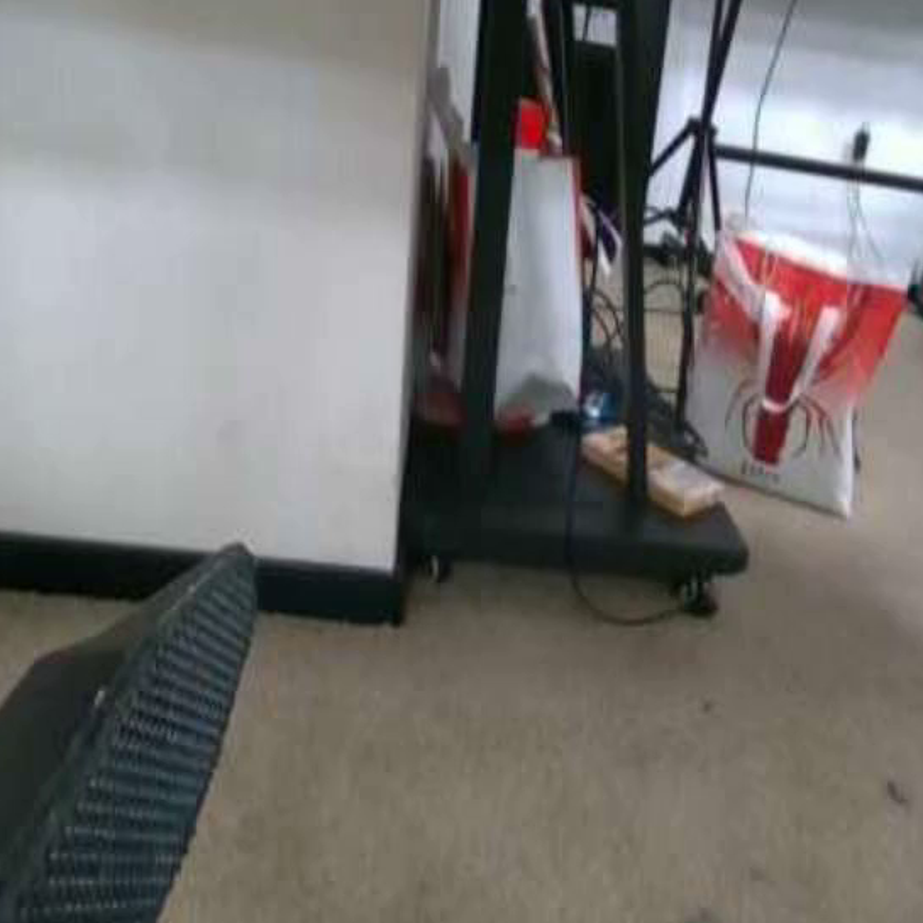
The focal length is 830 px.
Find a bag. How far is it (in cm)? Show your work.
Position in the image: (801, 322)
Opposite edges: (698, 344), (867, 387)
Span in the image = √((867 - 698)² + (387 - 344)²) = 174 px
Real span ≈ 26.3 cm
Distance = focal length · real span / span in the image = 830 · 26.3 / 174 = 125.5 cm
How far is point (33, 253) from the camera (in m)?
0.77
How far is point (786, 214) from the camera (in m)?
2.91
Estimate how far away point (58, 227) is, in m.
0.76
